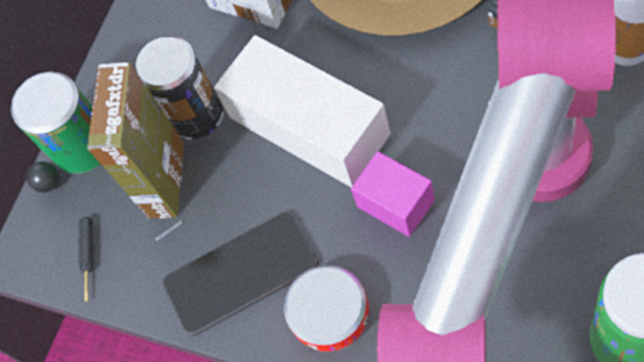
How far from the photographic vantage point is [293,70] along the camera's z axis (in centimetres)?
110.0

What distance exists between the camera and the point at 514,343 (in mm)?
1000

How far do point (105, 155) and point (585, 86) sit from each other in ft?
1.56

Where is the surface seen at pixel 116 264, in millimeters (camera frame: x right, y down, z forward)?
(-228, 93, 1118)

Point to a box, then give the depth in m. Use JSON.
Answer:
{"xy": [393, 194], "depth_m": 1.038}

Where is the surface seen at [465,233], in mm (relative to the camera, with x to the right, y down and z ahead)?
(115, 42, 788)

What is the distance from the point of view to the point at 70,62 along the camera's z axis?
166.1 cm

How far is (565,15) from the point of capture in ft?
2.44

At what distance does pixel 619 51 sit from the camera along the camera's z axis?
1.09 meters

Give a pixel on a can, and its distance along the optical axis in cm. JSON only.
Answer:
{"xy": [327, 308], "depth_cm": 101.5}

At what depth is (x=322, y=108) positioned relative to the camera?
1074mm

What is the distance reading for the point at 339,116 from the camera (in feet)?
3.50

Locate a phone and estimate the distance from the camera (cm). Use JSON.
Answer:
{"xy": [238, 273], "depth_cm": 107.8}

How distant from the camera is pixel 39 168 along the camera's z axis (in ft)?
3.76
